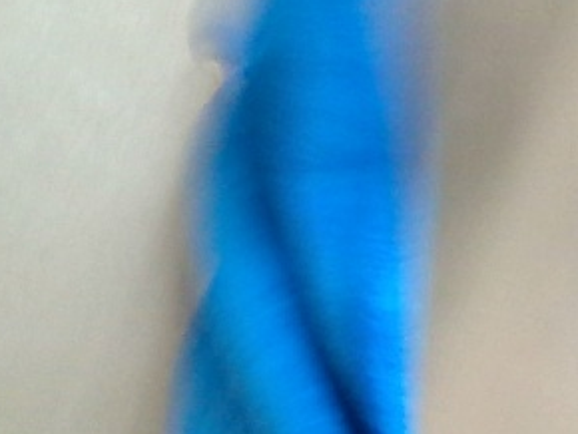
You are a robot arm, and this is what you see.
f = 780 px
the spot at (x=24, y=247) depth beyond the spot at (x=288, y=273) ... 25.1 centimeters
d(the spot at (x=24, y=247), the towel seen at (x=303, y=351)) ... 29.0 centimeters
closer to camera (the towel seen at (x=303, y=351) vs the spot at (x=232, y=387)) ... the towel seen at (x=303, y=351)
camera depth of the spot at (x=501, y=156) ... 48.9 centimeters
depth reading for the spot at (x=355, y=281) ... 14.6 centimeters
